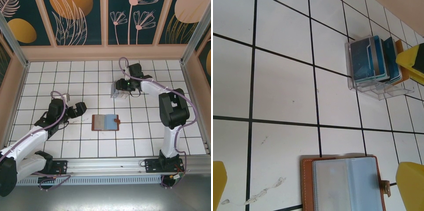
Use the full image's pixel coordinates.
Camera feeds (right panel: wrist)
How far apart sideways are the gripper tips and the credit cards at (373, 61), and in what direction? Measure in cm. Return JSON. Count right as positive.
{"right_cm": 11.1}
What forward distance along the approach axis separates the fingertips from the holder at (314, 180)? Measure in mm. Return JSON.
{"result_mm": 83}
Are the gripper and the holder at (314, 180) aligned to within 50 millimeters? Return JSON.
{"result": false}
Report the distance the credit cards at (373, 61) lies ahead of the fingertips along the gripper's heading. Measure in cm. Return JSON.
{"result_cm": 24.1}
